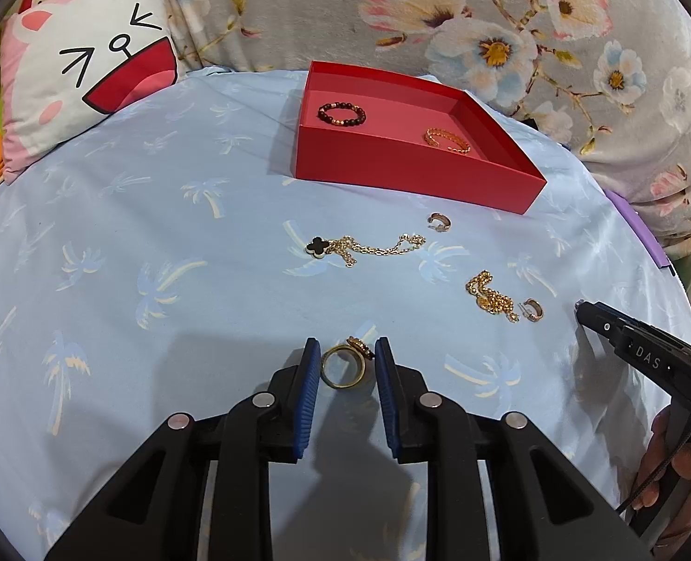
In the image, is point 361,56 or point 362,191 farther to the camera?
point 361,56

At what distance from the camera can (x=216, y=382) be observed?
11.2cm

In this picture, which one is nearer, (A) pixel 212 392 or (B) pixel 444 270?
(A) pixel 212 392

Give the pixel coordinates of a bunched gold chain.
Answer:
(492, 296)

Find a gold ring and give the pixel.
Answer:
(343, 368)

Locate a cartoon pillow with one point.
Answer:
[85,68]

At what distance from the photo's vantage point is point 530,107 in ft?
1.422

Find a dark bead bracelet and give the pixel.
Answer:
[341,114]

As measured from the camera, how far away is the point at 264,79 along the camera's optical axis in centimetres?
36.5

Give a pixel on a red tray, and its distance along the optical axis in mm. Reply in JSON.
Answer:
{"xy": [411, 175], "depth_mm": 220}

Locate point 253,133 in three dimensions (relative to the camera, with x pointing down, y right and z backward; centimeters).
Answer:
(-15.3, -9.6, -26.0)

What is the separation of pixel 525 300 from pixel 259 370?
18.1 cm

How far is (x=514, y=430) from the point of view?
0.196 feet

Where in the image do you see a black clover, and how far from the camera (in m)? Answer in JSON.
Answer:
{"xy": [360, 248], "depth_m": 0.180}

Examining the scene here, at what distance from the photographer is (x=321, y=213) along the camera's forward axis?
0.641 feet

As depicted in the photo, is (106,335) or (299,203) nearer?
(106,335)

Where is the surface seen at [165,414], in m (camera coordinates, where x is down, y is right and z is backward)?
(0.059, -0.078, -0.096)

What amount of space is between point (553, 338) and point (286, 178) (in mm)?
238

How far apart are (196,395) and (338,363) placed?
6.7cm

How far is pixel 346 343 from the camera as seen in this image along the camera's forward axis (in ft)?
0.448

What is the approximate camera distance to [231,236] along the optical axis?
0.548 feet

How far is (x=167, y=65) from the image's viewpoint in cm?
30.4

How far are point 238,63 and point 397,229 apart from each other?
0.502 m
